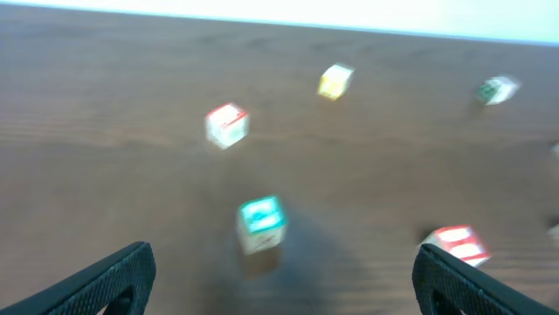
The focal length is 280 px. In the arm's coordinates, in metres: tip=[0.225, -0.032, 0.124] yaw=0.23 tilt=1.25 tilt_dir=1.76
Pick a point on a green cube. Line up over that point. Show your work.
Green cube: at (261, 222)
Going straight down, the gripper lands: below the image
Gap right in the image ≈ -0.001 m
Gap up in the image ≈ 0.077 m
Image right, in the arm's axes = (cos(yaw), sin(yaw)) = (cos(0.23), sin(0.23)) = (0.974, 0.228)
Image up, in the arm's axes = (-sin(yaw), cos(yaw)) = (-0.228, 0.974)
Move = gap right × image right + gap up × image up = -0.001 × (0.974, 0.228) + 0.077 × (-0.228, 0.974) = (-0.019, 0.075) m
New position = tip + move = (0.225, -0.032) + (-0.019, 0.075) = (0.206, 0.043) m
Length of the move = √((-0.019)² + 0.075²) = 0.077 m
Lined up before the move (within 0.02 m)? 0.077 ≥ 0.02, so no
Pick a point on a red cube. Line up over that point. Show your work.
Red cube: at (455, 243)
Going straight down, the gripper lands: below the image
Gap right in the image ≈ 0.159 m
Gap up in the image ≈ 0.072 m
Image right, in the arm's axes = (cos(yaw), sin(yaw)) = (cos(0.23), sin(0.23)) = (0.974, 0.228)
Image up, in the arm's axes = (-sin(yaw), cos(yaw)) = (-0.228, 0.974)
Move = gap right × image right + gap up × image up = 0.159 × (0.974, 0.228) + 0.072 × (-0.228, 0.974) = (0.138, 0.106) m
New position = tip + move = (0.225, -0.032) + (0.138, 0.106) = (0.363, 0.074) m
Length of the move = √(0.138² + 0.106²) = 0.174 m
Lined up before the move (within 0.02 m)? 0.174 ≥ 0.02, so no
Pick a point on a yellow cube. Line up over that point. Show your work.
Yellow cube: at (334, 80)
Going straight down, the gripper lands: below the image
Gap right in the image ≈ 0.086 m
Gap up in the image ≈ 0.306 m
Image right, in the arm's axes = (cos(yaw), sin(yaw)) = (cos(0.23), sin(0.23)) = (0.974, 0.228)
Image up, in the arm's axes = (-sin(yaw), cos(yaw)) = (-0.228, 0.974)
Move = gap right × image right + gap up × image up = 0.086 × (0.974, 0.228) + 0.306 × (-0.228, 0.974) = (0.014, 0.318) m
New position = tip + move = (0.225, -0.032) + (0.014, 0.318) = (0.239, 0.286) m
Length of the move = √(0.014² + 0.318²) = 0.318 m
Lined up before the move (within 0.02 m)? 0.318 ≥ 0.02, so no
